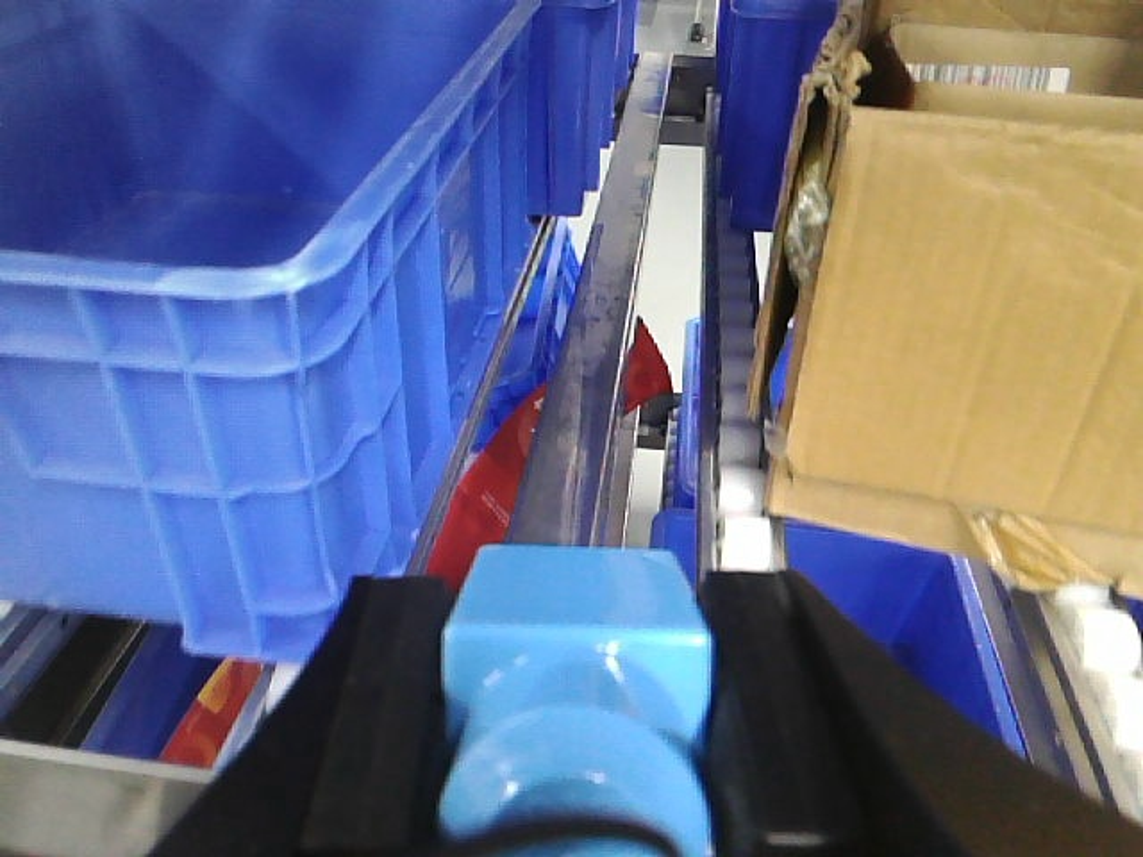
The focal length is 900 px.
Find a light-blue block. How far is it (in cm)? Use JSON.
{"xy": [572, 625], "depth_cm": 9.4}
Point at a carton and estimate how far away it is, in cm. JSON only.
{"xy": [963, 284], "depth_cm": 30.9}
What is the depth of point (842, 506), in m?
0.380
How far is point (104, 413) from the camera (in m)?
0.270
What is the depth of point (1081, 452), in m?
0.329
